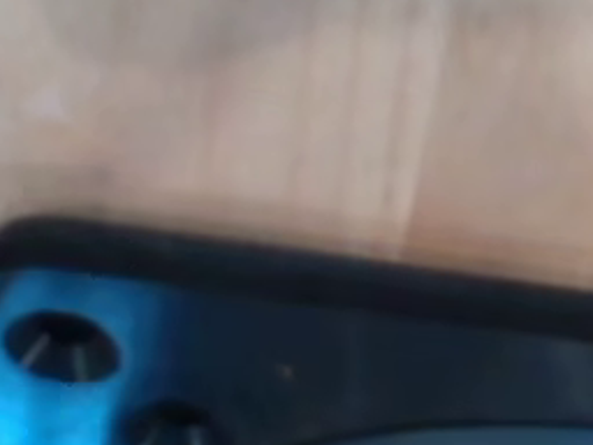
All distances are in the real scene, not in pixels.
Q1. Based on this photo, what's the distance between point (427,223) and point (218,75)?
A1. 2.5 centimeters

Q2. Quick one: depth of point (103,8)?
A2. 11.8 centimeters

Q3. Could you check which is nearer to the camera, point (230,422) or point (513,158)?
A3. Point (513,158)

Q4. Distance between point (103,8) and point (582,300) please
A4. 5.4 centimeters

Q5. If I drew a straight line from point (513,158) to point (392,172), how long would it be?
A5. 1.1 centimeters

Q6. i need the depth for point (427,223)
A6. 13.3 centimeters

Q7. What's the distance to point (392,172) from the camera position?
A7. 12.9 centimeters

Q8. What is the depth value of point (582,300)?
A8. 13.7 centimeters

